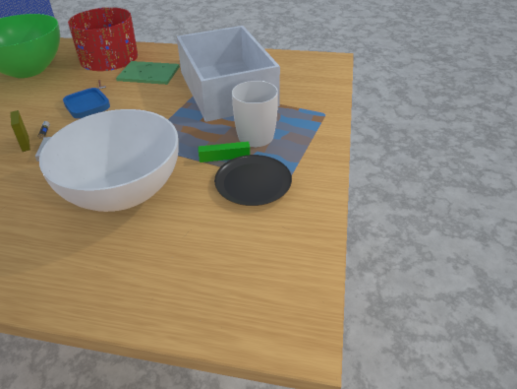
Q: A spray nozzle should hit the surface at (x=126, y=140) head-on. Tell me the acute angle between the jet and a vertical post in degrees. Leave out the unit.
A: 56
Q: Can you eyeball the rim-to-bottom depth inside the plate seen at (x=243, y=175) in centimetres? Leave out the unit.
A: 0.9
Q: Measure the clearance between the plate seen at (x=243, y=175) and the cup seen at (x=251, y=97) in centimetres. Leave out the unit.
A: 3.8
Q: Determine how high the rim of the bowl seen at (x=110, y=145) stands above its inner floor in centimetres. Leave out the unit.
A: 9.9
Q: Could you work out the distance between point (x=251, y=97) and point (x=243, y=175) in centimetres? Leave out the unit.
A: 18.6
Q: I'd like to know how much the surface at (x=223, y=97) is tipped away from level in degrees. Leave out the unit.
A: 90
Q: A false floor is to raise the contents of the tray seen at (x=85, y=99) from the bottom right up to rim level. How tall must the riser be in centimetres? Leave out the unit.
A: 0.8
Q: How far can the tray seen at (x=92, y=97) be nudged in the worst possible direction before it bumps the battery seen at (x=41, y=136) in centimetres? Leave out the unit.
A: 5.3
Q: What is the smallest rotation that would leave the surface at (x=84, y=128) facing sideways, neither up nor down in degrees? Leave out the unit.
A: 9
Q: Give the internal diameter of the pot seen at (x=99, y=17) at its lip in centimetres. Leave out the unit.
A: 15.9
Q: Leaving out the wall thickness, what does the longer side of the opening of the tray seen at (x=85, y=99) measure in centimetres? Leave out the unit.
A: 8.6
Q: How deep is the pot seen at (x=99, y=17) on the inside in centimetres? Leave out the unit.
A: 11.5
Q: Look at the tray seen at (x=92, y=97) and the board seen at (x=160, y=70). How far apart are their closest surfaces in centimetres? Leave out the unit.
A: 7.0
